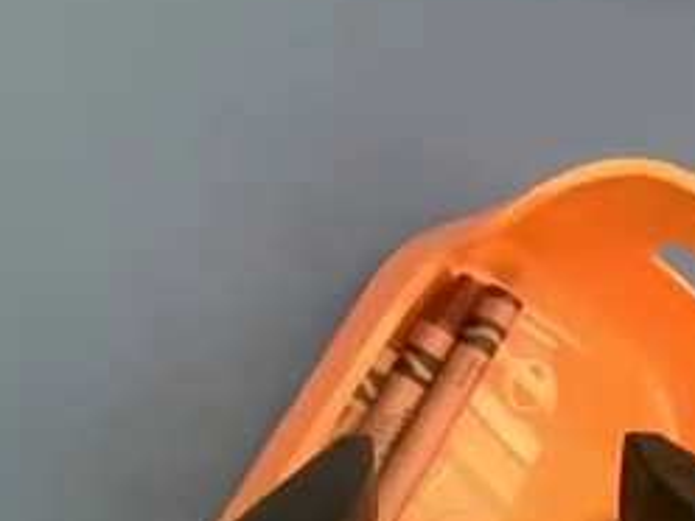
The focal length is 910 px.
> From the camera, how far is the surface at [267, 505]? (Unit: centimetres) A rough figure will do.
8 cm from the camera.
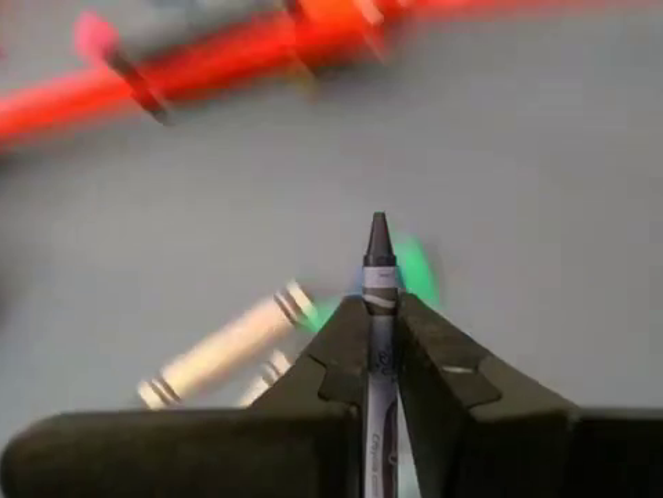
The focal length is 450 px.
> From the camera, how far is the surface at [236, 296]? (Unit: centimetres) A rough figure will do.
19 cm from the camera.
